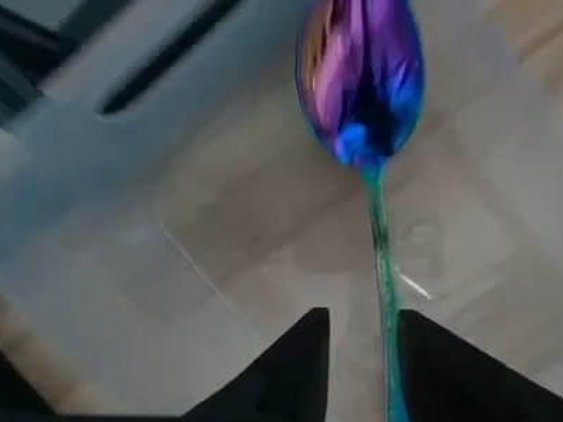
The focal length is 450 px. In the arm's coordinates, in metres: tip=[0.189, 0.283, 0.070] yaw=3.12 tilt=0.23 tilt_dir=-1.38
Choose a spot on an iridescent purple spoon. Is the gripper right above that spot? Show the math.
Iridescent purple spoon: pixel (361, 84)
Going straight down, the gripper lands at: (364, 278)
Error right in the image ≈ -0.002 m
Error up in the image ≈ 0.068 m
Image right, in the arm's axes = (cos(yaw), sin(yaw)) = (cos(3.12), sin(3.12)) = (-1.000, 0.022)
Image up, in the arm's axes = (-sin(yaw), cos(yaw)) = (-0.022, -1.000)
Move = error right × image right + error up × image up = -0.002 × (-1.000, 0.022) + 0.068 × (-0.022, -1.000) = (0.001, -0.068) m
Goal = tip + move = (0.189, 0.283) + (0.001, -0.068) = (0.190, 0.215) m
Distance to move = √(0.001² + (-0.068)²) = 0.068 m
Lined up (within 0.02 m)? 0.068 ≥ 0.02, so no
